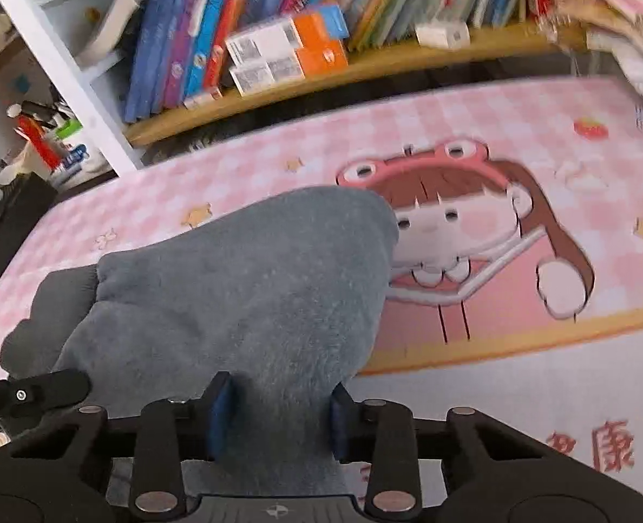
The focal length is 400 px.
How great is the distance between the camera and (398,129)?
0.392 metres

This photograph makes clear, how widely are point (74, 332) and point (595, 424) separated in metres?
0.259

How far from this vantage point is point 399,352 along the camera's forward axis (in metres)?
0.226

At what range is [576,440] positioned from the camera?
0.157m

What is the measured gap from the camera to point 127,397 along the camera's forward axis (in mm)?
140

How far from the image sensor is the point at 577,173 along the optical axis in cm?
27.8

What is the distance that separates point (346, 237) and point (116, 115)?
57.4 cm

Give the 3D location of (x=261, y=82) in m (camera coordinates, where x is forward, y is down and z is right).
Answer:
(0.473, -0.228, -0.071)

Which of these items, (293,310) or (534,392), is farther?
(534,392)

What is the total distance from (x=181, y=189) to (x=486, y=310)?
0.359m

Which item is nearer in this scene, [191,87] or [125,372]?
[125,372]

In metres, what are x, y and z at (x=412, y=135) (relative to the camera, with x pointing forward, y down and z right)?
(0.378, -0.123, 0.090)

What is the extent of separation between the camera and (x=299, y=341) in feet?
0.395

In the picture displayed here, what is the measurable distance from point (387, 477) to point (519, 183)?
0.288m

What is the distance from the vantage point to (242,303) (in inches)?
5.80

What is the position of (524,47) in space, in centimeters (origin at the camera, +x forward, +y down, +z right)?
(39.4, -25.8, 25.1)

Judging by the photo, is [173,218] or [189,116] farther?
[189,116]

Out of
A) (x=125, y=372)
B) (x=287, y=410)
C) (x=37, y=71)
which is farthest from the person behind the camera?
(x=37, y=71)

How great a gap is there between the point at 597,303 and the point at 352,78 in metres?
0.374

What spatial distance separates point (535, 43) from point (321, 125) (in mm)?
288

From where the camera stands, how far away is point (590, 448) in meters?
0.151

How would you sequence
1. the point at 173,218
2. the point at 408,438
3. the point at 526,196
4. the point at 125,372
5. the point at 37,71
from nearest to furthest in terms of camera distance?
1. the point at 408,438
2. the point at 125,372
3. the point at 526,196
4. the point at 173,218
5. the point at 37,71

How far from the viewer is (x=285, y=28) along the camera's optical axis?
0.421m
